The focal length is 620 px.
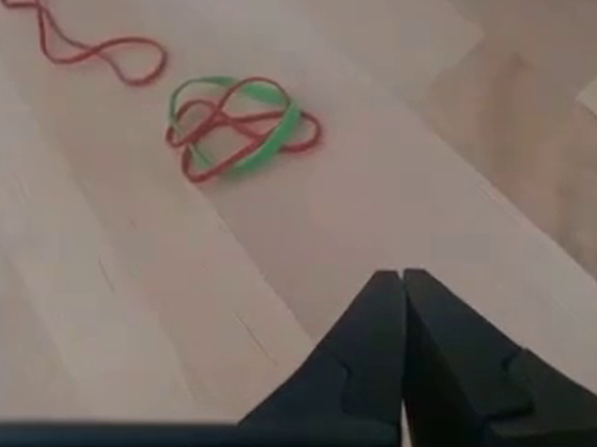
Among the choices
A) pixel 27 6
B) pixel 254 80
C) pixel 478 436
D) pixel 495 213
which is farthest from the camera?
pixel 27 6

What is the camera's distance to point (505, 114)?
245mm

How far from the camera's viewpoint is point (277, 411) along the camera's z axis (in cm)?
6.2

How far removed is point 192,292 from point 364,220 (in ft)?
0.264

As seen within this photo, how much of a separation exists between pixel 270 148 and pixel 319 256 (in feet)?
0.189

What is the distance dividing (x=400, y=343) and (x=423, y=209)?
17.2 centimetres

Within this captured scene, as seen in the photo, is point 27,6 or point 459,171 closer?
point 459,171

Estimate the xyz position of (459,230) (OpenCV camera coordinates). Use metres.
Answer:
(0.063, 0.002, 0.235)

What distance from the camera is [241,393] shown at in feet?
0.800

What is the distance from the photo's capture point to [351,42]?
285mm

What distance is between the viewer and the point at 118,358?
26.9cm

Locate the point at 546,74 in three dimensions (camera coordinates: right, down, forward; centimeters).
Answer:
(10.2, -6.1, 24.4)

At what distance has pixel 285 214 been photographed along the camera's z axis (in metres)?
0.265

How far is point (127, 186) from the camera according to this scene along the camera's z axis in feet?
0.988

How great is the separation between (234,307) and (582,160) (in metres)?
0.150

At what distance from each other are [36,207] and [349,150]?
16.4 cm

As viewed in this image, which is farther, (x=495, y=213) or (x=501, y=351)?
(x=495, y=213)

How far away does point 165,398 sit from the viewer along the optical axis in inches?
10.02

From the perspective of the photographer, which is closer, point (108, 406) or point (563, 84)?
point (563, 84)

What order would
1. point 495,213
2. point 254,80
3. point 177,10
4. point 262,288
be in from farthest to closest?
point 177,10, point 254,80, point 262,288, point 495,213

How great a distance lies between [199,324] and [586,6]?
0.689 ft

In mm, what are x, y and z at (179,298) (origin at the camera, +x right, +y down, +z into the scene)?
(-51, 32, 269)

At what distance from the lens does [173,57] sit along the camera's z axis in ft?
1.054
